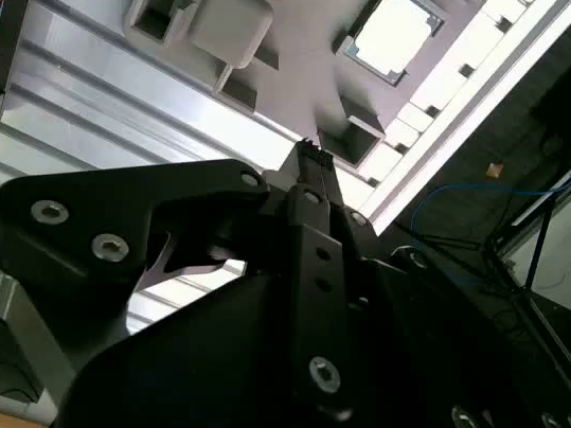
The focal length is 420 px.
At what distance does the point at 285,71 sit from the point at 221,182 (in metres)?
0.232

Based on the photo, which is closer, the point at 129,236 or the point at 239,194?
the point at 129,236

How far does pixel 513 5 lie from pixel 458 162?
1.055 m

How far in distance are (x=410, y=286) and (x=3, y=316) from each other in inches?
3.46

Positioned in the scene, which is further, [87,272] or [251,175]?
[251,175]

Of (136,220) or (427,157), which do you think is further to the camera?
(427,157)

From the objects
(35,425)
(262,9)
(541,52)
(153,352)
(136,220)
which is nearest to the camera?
(153,352)

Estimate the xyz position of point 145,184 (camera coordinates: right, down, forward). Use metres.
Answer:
(-0.032, -0.007, 0.095)

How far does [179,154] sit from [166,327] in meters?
0.311

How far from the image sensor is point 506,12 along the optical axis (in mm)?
302

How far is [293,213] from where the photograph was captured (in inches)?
4.41

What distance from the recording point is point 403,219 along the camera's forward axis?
4.623 feet

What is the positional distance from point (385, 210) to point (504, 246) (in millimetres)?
1118

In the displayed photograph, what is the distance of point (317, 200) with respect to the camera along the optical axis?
12.6 centimetres

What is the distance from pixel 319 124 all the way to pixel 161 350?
298mm

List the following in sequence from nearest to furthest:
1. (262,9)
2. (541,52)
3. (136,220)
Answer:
(136,220), (262,9), (541,52)

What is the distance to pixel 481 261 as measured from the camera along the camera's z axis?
59.50 inches

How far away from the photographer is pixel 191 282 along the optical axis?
0.445 metres

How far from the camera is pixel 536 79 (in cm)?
114.2

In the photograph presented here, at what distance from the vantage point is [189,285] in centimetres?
44.7

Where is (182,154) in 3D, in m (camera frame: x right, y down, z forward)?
(-0.090, -0.052, 0.363)

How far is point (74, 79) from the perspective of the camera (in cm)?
32.3

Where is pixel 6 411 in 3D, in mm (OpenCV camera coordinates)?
(-572, 406, 851)
